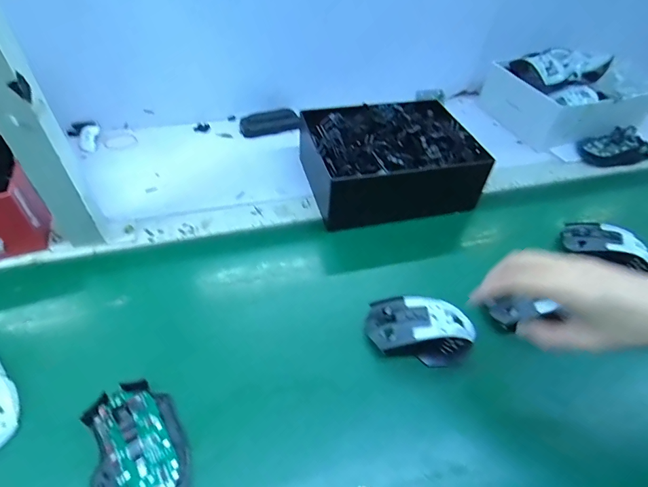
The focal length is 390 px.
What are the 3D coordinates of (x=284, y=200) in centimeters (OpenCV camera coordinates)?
(-5.7, -6.2, 56.5)

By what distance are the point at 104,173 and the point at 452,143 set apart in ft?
1.687

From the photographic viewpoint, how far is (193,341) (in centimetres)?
47.2

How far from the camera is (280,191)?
582 mm

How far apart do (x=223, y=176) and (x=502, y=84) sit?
1.765 feet

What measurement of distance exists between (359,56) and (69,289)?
2.615ft

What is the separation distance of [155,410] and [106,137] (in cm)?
49.1

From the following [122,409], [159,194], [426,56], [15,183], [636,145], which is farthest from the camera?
[426,56]

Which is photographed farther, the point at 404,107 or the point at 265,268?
the point at 404,107

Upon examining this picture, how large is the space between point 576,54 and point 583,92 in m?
0.135

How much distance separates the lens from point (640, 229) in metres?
0.508

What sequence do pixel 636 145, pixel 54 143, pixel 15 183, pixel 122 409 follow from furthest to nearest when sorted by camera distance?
pixel 636 145 > pixel 15 183 > pixel 54 143 > pixel 122 409

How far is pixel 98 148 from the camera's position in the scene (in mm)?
626

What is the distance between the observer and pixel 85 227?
1.500 ft

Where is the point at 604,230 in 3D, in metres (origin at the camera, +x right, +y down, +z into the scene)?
(0.368, -0.017, 0.505)

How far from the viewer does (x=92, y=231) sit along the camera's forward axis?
1.525 feet

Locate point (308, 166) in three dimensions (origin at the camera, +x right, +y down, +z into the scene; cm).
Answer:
(-2.4, -12.2, 61.1)

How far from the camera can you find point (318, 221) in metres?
0.536

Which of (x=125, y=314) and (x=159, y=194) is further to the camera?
(x=159, y=194)

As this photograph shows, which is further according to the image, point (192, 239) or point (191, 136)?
point (191, 136)

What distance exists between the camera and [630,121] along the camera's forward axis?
0.661m

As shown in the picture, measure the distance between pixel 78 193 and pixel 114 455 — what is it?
0.273m

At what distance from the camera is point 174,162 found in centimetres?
61.0
